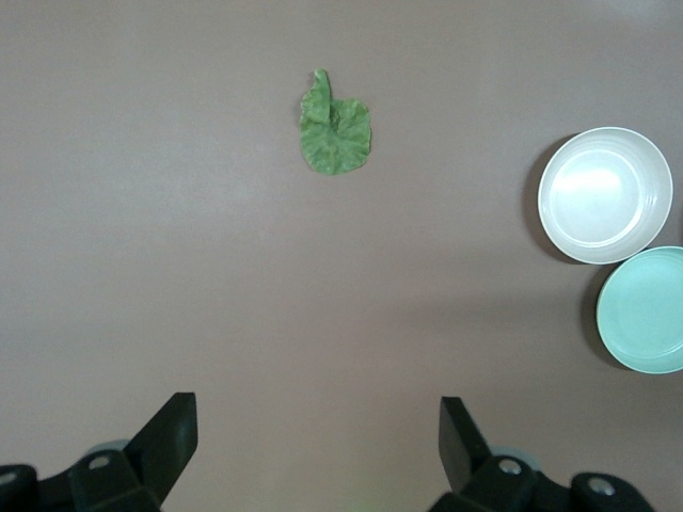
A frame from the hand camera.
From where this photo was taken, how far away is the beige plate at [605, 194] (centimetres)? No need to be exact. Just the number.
62
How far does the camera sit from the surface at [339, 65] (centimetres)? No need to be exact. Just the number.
60
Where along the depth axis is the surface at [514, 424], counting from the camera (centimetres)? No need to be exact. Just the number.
67
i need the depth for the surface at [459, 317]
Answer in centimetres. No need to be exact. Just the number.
65
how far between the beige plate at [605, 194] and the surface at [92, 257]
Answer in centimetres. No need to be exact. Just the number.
79
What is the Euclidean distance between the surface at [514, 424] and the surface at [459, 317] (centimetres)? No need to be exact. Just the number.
20
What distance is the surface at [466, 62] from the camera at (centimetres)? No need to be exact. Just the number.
60
